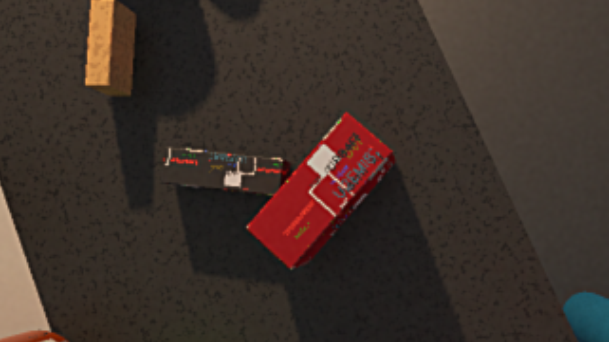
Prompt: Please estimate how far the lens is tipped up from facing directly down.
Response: About 10°.

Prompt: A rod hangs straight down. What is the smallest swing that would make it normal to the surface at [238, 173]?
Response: About 0°.

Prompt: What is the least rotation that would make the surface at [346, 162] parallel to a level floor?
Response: About 0°.

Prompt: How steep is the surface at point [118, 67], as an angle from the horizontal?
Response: About 89°.

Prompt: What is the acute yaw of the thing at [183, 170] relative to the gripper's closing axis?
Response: About 6°.

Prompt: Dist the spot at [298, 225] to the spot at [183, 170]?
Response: About 4 inches.

